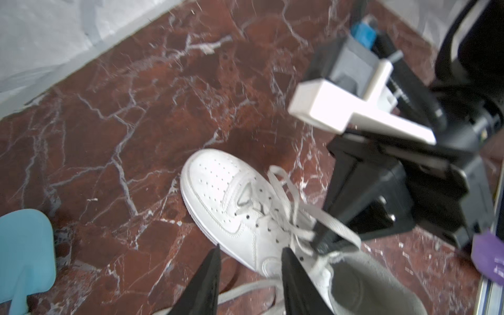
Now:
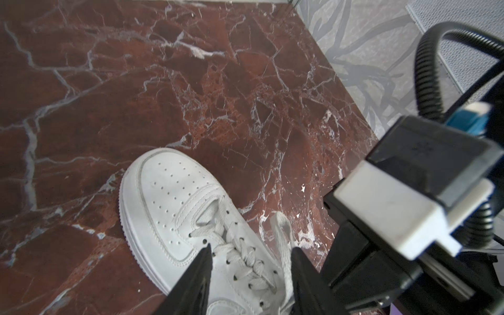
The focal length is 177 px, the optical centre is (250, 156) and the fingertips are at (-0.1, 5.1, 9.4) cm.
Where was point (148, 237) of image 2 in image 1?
[208, 220]
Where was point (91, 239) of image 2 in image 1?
[174, 227]
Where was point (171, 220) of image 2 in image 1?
[219, 205]
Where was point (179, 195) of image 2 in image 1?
[220, 186]
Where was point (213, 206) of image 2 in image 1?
[248, 188]
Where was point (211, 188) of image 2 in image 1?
[243, 174]
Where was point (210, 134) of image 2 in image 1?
[236, 122]
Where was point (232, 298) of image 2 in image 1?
[278, 256]
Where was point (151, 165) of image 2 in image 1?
[194, 167]
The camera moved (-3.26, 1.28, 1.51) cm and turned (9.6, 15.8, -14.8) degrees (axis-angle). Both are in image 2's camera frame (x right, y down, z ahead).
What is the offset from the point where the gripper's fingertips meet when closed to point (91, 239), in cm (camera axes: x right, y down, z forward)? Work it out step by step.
Match in image 1: (174, 227)
Lens distortion: small, but non-square pixels can throw off triangulation
Estimated depth ≈ 16.7 cm
Right of the camera ≈ -15.1 cm
Down from the camera ≈ 7.3 cm
Offset = (right, down, depth) - fingertips = (-15.1, 7.3, 16.7) - (-0.1, 5.1, 9.4) = (-15.0, 2.2, 7.3) cm
Between the fingers? no
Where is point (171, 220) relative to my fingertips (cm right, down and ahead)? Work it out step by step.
Match in image 1: (219, 205)
Lens distortion: small
Corrected for the turn = (219, 205) rotated by (-9.6, -15.8, 14.8) degrees = (143, 228)
Disparity in x = 143 - 171 = -28 px
Pixels from centre = 143 - 250 = -107 px
Depth = (focal length * move right - pixels from centre * move ahead) / disparity = (177 * (-3.26) - (-107) * 1.51) / (-28) = (-577.02 - (-161.57)) / (-28) = -415.45 / (-28) = 14.8 cm
Right of the camera ≈ -6.7 cm
Down from the camera ≈ 5.0 cm
Offset = (right, down, depth) - fingertips = (-6.7, 5.0, 14.8) - (-0.1, 5.1, 9.4) = (-6.6, -0.1, 5.4) cm
Between the fingers? no
